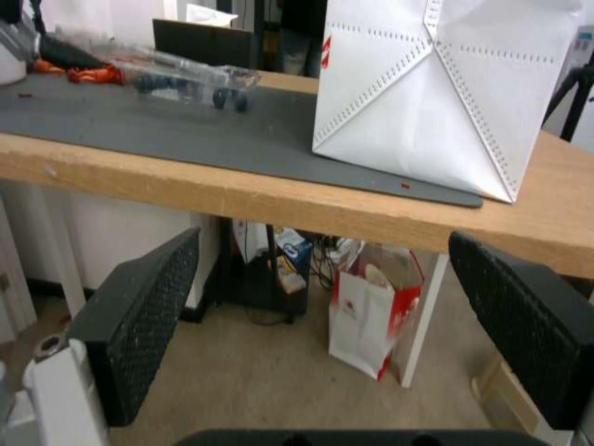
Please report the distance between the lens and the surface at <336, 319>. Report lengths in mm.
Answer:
1144 millimeters
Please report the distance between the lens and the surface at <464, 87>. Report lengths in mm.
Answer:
265 millimeters
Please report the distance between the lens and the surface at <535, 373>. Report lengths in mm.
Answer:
79 millimeters
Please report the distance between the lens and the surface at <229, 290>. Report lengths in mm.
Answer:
1294 millimeters
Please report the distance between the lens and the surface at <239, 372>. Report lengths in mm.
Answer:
1106 millimeters
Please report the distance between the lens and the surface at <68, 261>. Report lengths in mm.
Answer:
1100 millimeters
